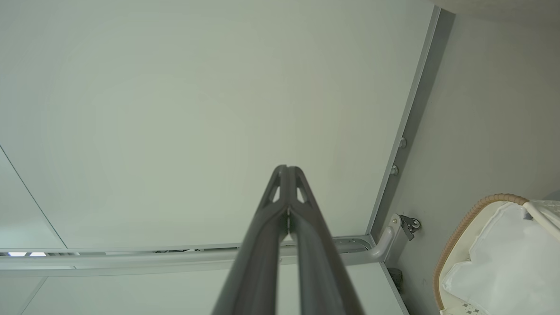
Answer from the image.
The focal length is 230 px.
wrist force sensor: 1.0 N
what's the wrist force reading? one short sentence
The wrist force sensor reads 1.0 N.
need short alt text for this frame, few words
Gripper fingers before pale metal-edged panels
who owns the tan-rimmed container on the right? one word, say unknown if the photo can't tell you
Unknown
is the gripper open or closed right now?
The gripper is closed, with its fingertips together.
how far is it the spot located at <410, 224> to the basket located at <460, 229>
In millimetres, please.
333 millimeters
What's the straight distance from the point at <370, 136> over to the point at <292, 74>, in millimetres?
313 millimeters
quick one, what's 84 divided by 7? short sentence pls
84 divided by 7 is 12.
